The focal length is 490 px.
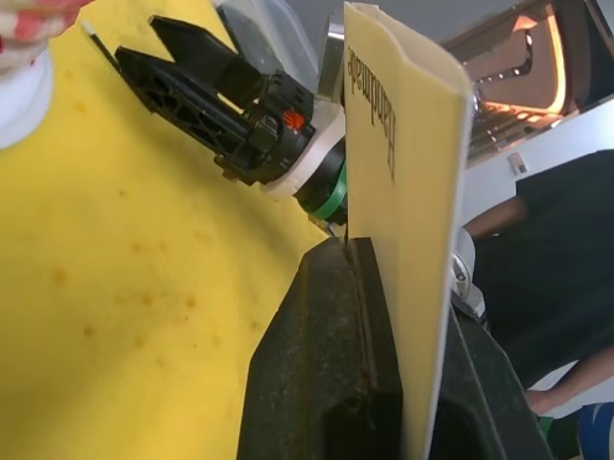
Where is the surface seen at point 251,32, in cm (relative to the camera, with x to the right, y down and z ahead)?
(-5.3, -18.8, 46.1)

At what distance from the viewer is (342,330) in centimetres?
6.4

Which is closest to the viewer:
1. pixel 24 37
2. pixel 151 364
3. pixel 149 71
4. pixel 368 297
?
pixel 368 297

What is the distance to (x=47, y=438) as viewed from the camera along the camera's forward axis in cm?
13.9

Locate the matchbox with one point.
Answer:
(407, 199)

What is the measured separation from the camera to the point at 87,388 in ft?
0.518

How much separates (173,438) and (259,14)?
1.273 ft

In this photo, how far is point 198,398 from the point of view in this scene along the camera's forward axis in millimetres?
207

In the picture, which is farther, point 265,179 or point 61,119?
point 265,179

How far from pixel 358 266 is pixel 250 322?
0.203 meters

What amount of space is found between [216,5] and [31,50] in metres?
0.368

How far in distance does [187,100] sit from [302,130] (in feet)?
0.198

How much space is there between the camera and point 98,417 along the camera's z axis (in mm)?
157

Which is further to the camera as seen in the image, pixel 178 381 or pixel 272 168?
pixel 272 168

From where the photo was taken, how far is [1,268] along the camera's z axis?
0.149 metres

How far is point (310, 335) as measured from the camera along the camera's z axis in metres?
0.064

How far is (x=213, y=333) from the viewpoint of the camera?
9.25 inches

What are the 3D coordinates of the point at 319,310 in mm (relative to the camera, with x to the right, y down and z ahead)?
(2, 11, 67)
